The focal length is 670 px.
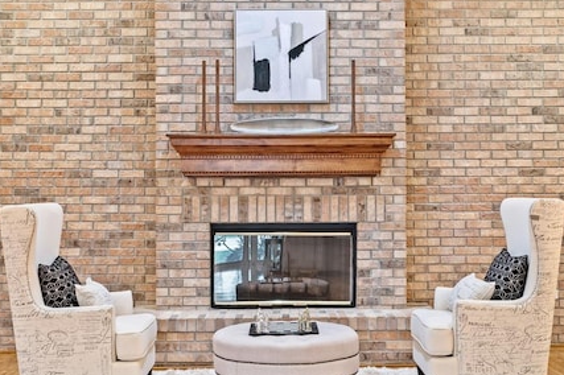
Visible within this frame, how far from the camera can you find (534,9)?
5285 mm

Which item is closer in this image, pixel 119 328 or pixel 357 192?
pixel 119 328

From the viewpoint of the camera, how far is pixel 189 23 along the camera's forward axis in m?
4.99

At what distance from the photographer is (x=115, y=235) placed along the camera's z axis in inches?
210

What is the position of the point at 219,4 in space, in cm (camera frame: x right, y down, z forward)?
(-46, -136, 500)

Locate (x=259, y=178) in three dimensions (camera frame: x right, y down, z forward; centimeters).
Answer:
(-17, -6, 499)

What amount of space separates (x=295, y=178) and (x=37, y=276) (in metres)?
2.01

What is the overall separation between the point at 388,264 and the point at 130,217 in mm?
2051

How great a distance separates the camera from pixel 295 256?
5.02m

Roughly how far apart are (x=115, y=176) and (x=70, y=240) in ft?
2.01

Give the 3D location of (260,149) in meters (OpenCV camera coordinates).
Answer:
(-0.15, -0.27, 4.78)

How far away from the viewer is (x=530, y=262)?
374cm

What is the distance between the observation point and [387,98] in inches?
196

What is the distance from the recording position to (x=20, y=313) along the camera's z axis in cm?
361

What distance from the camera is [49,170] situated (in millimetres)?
5323

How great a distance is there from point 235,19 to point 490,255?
2691 millimetres

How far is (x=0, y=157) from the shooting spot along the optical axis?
5.32m

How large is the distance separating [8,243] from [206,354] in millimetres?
1683

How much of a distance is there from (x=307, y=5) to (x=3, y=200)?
2.80m
